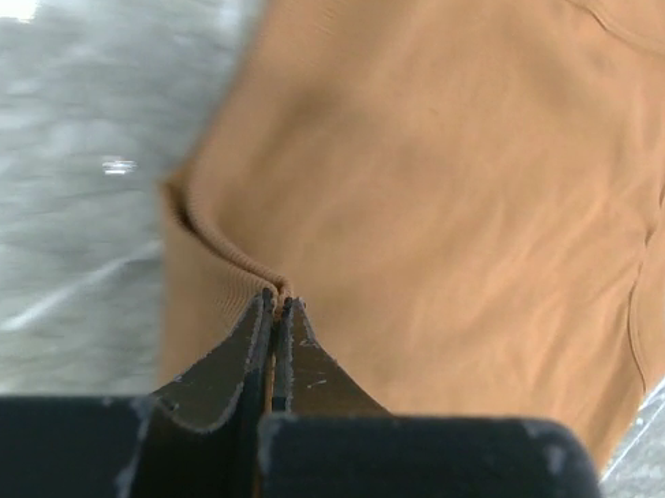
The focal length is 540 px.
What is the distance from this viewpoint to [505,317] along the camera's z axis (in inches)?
10.98

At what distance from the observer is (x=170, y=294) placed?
18.7cm

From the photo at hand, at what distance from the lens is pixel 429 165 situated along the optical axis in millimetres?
230

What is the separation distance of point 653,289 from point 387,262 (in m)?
0.188

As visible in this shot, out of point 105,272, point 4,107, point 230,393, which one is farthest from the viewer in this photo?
point 105,272

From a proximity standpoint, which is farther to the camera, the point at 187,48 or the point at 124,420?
the point at 187,48

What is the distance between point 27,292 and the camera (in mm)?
173

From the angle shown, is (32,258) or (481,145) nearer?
(32,258)

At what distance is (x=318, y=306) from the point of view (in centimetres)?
22.8

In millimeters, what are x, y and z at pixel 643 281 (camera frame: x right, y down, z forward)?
(180, 19, 318)

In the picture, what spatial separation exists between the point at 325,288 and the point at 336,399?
5.75 inches

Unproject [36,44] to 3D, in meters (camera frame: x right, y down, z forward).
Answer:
(-0.088, -0.061, 0.152)

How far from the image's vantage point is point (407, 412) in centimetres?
26.9

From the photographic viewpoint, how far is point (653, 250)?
1.021 ft

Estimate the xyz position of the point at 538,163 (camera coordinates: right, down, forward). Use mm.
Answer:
(96, -40, 255)

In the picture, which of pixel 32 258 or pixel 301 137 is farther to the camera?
pixel 301 137

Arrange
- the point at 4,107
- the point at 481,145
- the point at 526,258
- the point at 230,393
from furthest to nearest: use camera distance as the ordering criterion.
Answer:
the point at 526,258, the point at 481,145, the point at 4,107, the point at 230,393

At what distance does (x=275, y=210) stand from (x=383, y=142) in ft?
0.170

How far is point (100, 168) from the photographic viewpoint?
0.562ft

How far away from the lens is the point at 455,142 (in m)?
0.232

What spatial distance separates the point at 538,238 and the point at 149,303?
18.8 cm

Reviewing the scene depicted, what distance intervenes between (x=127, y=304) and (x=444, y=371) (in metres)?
0.161

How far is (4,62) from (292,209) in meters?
0.107
